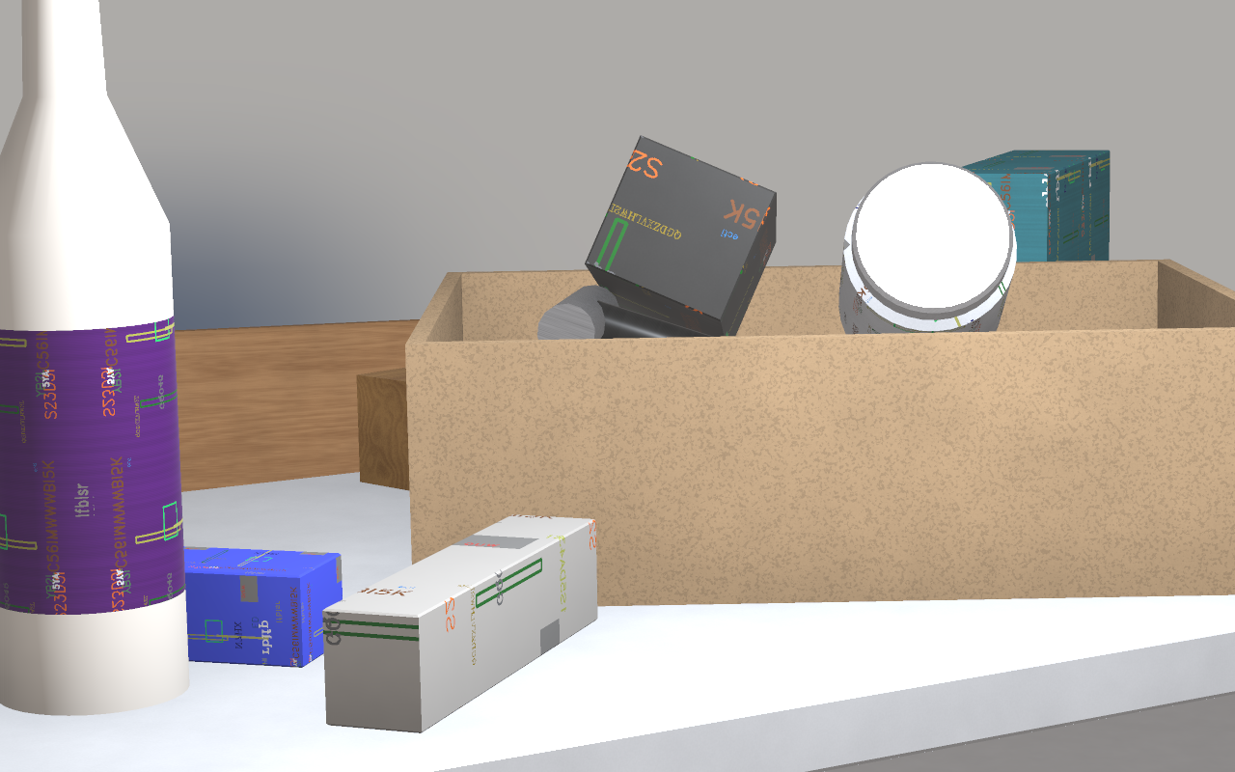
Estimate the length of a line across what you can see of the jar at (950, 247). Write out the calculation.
Actual size ~ 8.3 cm
Edges: (843, 247), (1016, 247)
Size in pixels = 1016 - 843 = 173 px
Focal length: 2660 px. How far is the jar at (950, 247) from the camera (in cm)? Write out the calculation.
Distance = focal length * actual size / size in pixels = 2660 * 8.3 / 173 = 127.6 cm
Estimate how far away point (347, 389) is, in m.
2.92
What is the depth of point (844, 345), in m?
1.18
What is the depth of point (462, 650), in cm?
102.7
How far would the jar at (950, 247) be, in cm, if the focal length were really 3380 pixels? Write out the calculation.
Distance = focal length * actual size / size in pixels = 3380 * 8.3 / 173 = 162.2 cm
